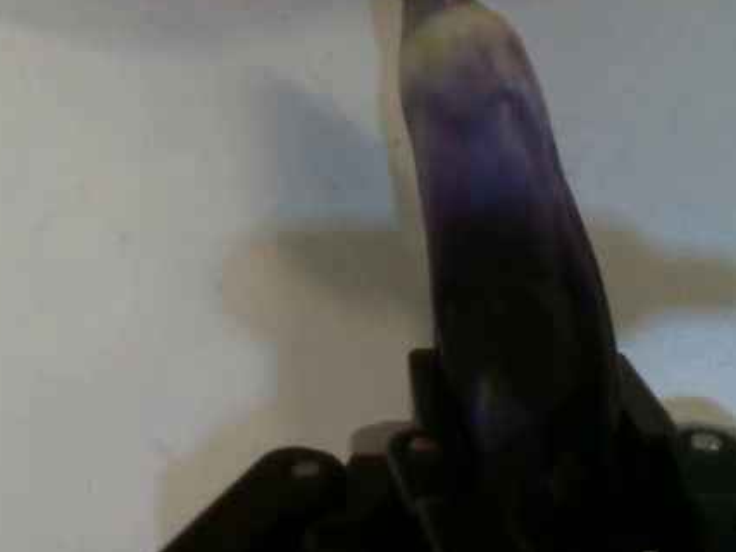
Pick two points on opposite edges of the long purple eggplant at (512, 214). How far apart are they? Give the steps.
Actual size ≈ 2.3 cm
Edges: (426, 233), (575, 201)
Size in pixels = sqrt((575 - 426)^2 + (233 - 201)^2) = 152 px
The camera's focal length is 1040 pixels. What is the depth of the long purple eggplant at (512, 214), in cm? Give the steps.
Distance = focal length * actual size / size in pixels = 1040 * 2.3 / 152 = 15.7 cm
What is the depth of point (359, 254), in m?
0.24
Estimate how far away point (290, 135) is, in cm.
24.4
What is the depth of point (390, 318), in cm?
23.5
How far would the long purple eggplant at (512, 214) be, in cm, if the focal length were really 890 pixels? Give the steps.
Distance = focal length * actual size / size in pixels = 890 * 2.3 / 152 = 13.5 cm
